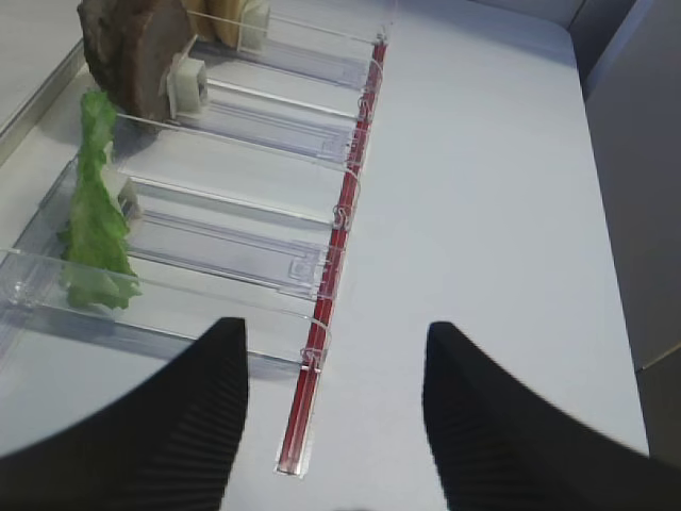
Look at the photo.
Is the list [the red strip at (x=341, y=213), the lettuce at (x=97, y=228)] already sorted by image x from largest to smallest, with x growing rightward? yes
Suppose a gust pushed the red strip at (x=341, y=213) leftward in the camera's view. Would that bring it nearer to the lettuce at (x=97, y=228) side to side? yes
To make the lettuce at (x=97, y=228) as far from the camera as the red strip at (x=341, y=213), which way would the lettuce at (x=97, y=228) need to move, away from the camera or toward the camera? away from the camera
